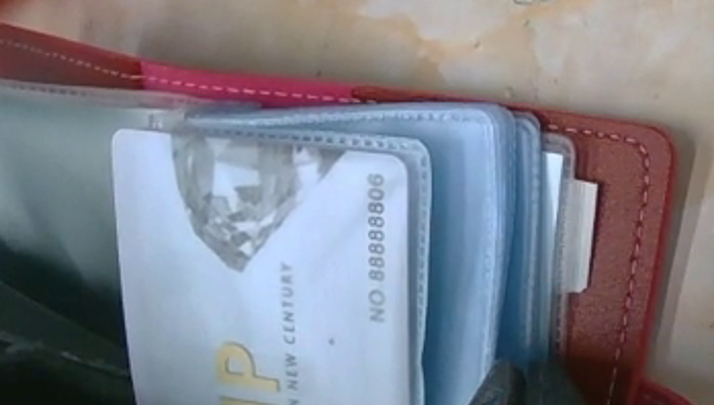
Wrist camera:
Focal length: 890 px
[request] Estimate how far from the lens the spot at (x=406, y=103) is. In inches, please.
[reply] Approximately 6.0 in.
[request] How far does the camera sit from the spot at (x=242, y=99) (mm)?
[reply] Approximately 175 mm.
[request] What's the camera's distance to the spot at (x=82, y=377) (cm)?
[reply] Approximately 17.8 cm.
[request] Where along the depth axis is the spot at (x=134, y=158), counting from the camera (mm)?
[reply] Approximately 159 mm.
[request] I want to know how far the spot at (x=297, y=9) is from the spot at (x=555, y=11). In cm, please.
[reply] Approximately 6.2 cm.
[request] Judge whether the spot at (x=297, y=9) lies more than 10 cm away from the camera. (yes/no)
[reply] Yes.
